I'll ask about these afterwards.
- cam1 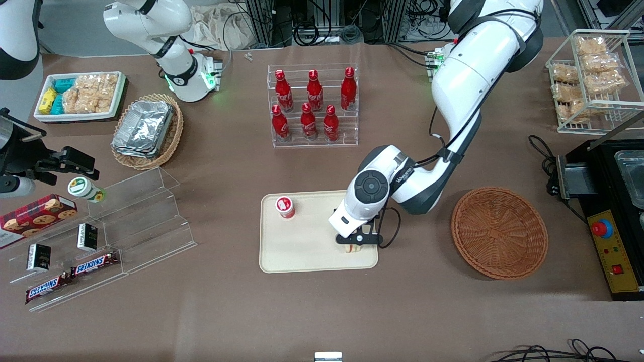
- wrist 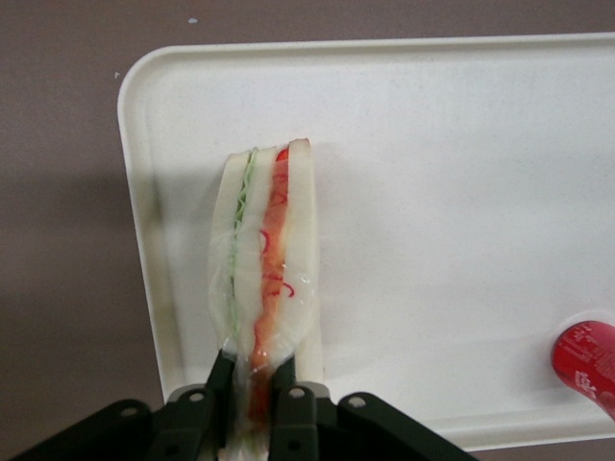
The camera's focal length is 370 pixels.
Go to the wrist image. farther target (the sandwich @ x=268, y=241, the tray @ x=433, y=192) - the tray
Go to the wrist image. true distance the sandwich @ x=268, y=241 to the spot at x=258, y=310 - 3 centimeters
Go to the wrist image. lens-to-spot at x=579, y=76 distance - 22 centimeters
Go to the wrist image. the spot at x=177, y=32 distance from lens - 20 centimeters
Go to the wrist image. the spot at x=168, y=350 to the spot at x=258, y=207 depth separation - 7 centimeters
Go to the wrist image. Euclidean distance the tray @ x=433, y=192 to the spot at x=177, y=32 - 17 centimeters
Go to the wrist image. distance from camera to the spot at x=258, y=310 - 13 centimeters
